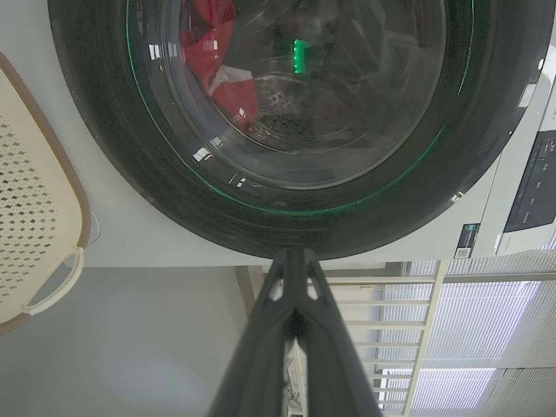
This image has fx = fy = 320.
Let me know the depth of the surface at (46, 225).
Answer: 47.0 centimeters
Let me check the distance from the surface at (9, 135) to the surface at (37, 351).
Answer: 38.5 centimeters
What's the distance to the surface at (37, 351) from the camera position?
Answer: 55.7 centimeters
